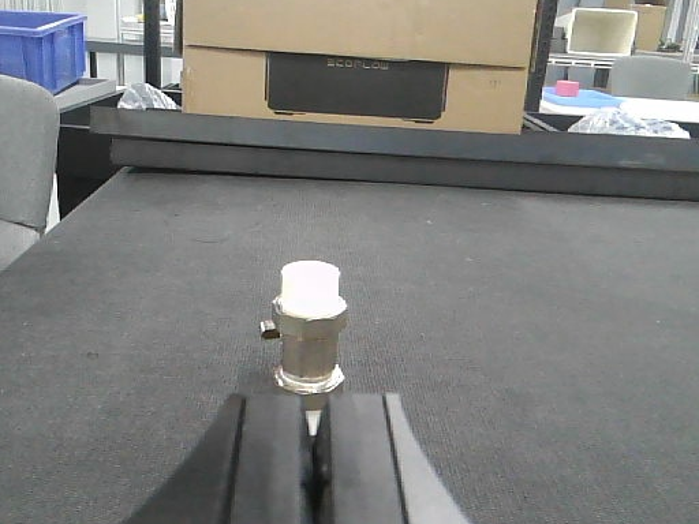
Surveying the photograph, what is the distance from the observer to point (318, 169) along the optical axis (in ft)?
2.95

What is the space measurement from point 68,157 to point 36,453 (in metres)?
0.99

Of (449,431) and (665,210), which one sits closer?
(449,431)

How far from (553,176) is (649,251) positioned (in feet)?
0.72

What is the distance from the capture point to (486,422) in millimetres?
409

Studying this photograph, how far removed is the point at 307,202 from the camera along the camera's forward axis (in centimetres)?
80.6

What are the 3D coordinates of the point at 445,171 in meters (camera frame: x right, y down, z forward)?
(0.128, -0.121, 0.909)

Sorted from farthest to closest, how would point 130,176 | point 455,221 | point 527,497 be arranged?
1. point 130,176
2. point 455,221
3. point 527,497

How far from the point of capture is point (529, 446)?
1.283 ft

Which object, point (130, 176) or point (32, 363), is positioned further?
point (130, 176)

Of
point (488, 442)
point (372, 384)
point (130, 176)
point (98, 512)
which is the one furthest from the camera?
point (130, 176)

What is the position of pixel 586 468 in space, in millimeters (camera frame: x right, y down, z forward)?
(127, 111, 379)

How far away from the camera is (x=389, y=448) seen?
0.09 metres

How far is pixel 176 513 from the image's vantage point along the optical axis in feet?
0.25

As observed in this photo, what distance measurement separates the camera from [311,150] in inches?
35.00

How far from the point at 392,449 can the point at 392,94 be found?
0.83 meters

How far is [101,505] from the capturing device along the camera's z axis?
312mm

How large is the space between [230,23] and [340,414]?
812 mm

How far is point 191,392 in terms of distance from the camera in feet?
1.34

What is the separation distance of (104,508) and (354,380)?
0.586 ft

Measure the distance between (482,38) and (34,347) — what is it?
26.12 inches

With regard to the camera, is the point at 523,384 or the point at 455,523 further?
the point at 523,384

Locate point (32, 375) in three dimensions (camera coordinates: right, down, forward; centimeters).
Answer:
(-19.7, 7.1, 41.0)
